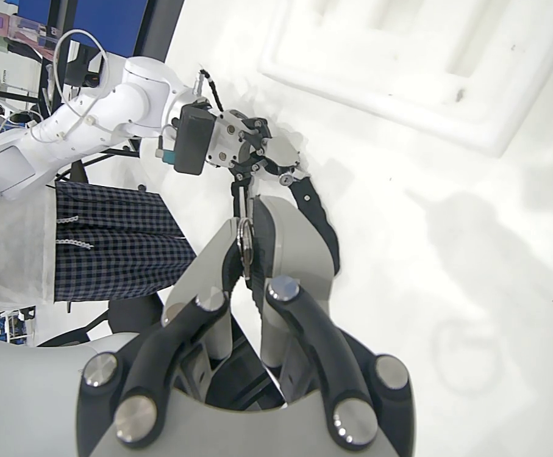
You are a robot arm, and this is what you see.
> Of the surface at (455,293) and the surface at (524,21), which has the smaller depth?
The surface at (524,21)
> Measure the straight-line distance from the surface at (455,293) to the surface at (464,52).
222 mm
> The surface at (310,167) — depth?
396 mm
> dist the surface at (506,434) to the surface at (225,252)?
330 mm
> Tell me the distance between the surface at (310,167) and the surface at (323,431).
361 mm
